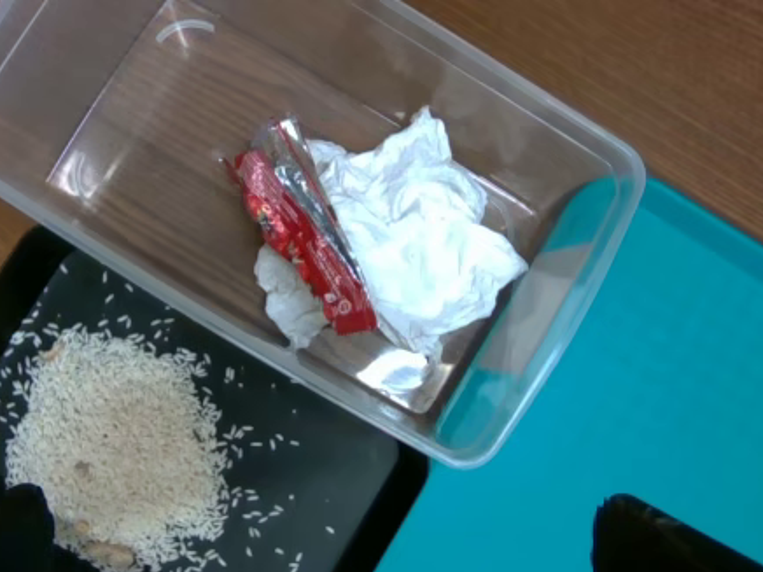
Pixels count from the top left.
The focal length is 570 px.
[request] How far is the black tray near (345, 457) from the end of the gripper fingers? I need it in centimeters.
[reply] 27.4
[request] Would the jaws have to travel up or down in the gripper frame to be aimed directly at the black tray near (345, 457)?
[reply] down
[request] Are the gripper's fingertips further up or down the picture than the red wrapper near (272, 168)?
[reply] down
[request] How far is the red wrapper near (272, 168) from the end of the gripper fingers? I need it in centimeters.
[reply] 25.8
